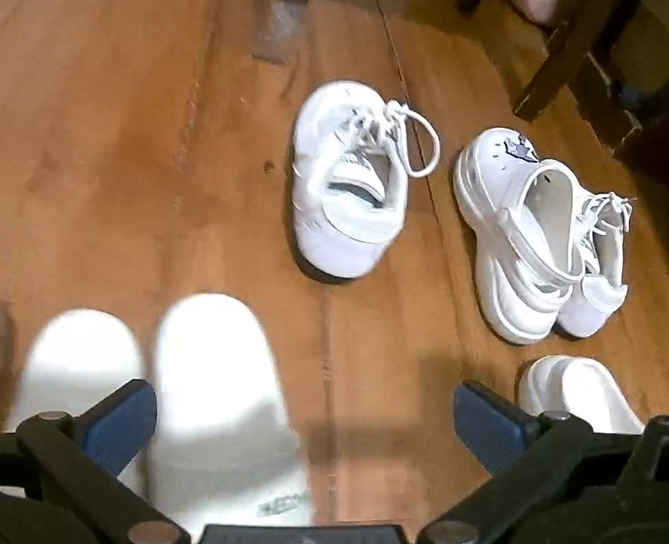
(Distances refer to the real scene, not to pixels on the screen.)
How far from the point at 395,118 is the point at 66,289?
0.30m

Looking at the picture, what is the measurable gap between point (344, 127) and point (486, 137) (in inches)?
8.32

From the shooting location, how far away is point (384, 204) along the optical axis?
42.2cm

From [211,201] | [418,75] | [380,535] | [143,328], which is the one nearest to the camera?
[380,535]

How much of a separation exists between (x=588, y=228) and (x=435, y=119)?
25.7cm

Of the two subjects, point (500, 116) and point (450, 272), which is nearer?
point (450, 272)

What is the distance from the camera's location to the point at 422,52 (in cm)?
74.8

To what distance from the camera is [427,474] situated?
0.38m

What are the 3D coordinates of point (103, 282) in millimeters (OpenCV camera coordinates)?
(-178, 7, 365)

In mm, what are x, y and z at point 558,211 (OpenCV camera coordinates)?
(235, -64, 493)

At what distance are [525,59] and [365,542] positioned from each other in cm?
103.5

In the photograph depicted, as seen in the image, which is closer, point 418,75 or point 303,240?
point 303,240

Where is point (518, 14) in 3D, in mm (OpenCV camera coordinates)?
(447, -613, 1048)

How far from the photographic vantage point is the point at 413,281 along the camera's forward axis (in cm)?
47.8

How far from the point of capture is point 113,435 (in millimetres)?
102

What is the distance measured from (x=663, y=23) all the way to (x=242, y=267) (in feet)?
2.81

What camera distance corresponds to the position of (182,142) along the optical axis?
469 millimetres

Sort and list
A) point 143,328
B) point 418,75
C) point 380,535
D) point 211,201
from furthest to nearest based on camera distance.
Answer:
1. point 418,75
2. point 211,201
3. point 143,328
4. point 380,535

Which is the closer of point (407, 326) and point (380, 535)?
point (380, 535)

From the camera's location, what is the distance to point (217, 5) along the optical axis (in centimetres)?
62.9

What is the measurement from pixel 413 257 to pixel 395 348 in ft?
0.35

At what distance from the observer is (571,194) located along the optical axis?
0.48m

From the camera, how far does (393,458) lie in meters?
0.38
